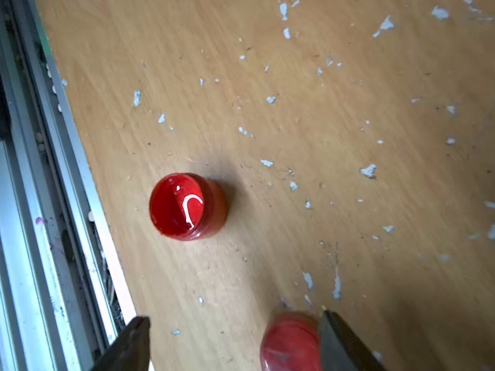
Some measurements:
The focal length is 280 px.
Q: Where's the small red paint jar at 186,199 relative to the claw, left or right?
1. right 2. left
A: 2. left
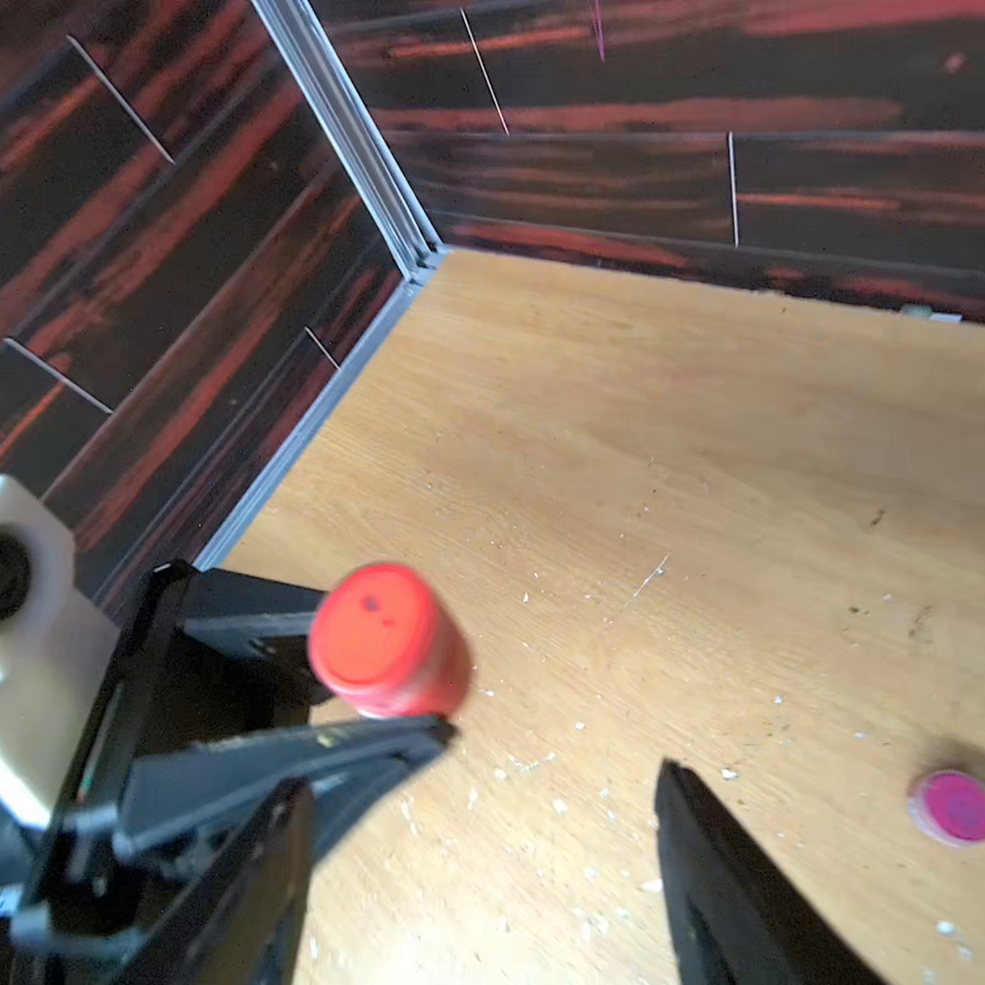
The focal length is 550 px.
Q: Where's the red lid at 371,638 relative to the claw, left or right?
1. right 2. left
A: 2. left
